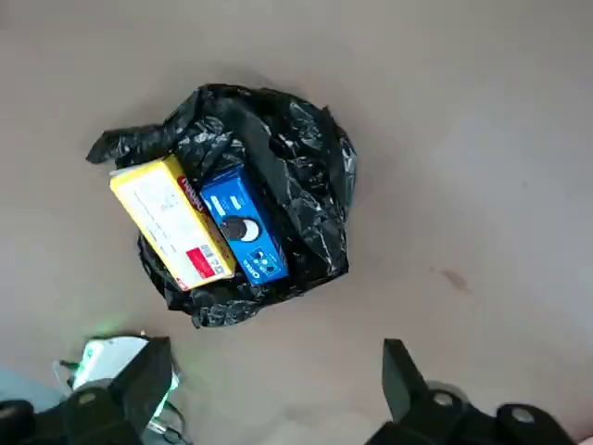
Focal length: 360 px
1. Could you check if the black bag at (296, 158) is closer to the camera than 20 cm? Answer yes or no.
No
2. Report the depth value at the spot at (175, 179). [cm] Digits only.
49.6
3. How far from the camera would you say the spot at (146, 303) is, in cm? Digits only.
64.0
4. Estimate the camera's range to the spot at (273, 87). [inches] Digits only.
18.5
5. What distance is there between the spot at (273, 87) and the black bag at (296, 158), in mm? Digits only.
113
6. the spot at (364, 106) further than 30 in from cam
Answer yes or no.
No
